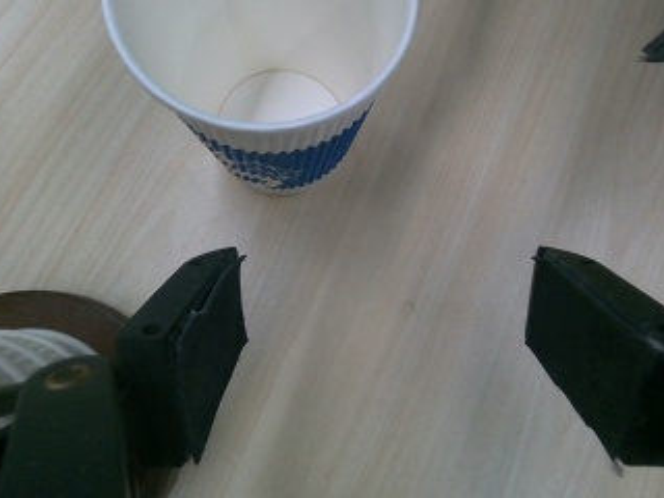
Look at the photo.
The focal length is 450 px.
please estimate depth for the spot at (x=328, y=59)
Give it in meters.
Approximately 0.192 m.

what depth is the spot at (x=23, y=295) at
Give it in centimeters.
Approximately 17.5 cm.

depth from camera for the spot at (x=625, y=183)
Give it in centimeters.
Approximately 20.8 cm.

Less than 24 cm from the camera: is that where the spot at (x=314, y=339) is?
Yes.

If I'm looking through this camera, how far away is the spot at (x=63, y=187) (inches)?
Approximately 7.6 in.

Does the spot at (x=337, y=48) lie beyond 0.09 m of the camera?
Yes.

